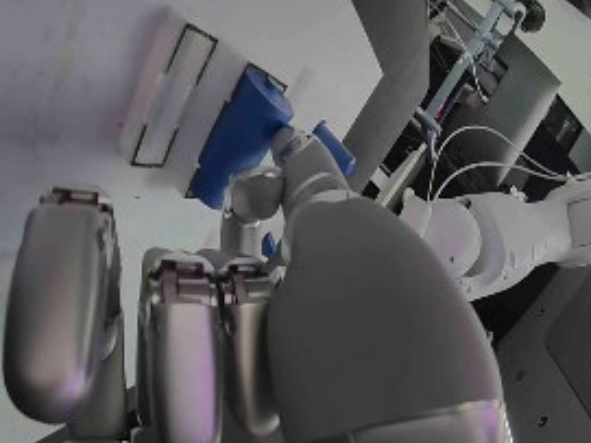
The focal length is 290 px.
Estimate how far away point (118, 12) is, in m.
0.085
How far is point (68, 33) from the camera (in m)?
0.075
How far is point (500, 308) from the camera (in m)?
2.636
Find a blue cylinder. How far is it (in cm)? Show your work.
Position in the image: (256, 110)
Edges: (213, 125), (262, 154)
Size in pixels = sqrt((262 - 213)^2 + (154 - 125)^2) = 57 px
True size ≈ 2.6 cm
Distance = focal length * true size / size in pixels = 290 * 2.6 / 57 = 13.2 cm
